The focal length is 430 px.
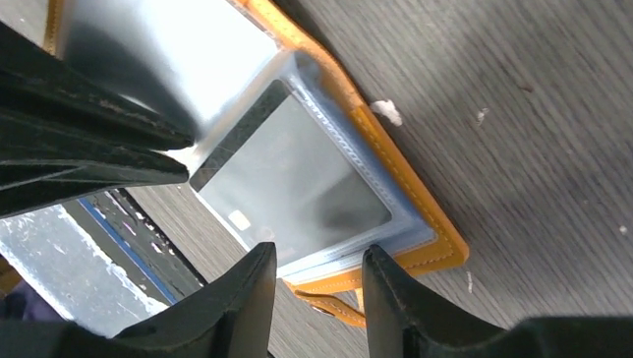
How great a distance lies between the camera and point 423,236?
0.130 m

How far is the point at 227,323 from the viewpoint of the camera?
0.258 ft

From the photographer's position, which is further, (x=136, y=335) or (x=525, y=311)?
(x=525, y=311)

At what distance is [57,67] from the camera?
0.135 m

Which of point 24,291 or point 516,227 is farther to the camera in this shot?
point 24,291

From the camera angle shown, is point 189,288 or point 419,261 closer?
point 419,261

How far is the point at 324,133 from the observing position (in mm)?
126

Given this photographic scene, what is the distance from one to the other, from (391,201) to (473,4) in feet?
0.187

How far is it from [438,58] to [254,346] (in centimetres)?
8.5

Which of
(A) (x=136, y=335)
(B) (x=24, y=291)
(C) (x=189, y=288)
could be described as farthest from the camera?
(B) (x=24, y=291)

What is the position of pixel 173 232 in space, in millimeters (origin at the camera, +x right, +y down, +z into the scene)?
(-86, 33, 257)

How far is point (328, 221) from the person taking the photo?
147 mm

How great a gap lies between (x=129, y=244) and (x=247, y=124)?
8.55 inches

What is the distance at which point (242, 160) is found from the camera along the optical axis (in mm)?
155

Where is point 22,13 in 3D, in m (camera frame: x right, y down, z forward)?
(-0.147, -0.082, 0.218)

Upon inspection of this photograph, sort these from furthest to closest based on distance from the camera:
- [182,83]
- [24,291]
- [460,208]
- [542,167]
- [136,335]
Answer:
[24,291] > [182,83] > [460,208] > [542,167] > [136,335]

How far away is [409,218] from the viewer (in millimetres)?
128

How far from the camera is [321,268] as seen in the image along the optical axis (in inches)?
6.59

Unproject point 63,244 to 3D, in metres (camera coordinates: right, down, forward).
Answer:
(-0.246, 0.064, 0.413)

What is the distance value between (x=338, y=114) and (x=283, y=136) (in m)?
0.022

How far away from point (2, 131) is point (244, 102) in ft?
0.223

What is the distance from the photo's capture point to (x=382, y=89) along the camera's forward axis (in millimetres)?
121

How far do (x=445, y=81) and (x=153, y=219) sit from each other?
0.697ft
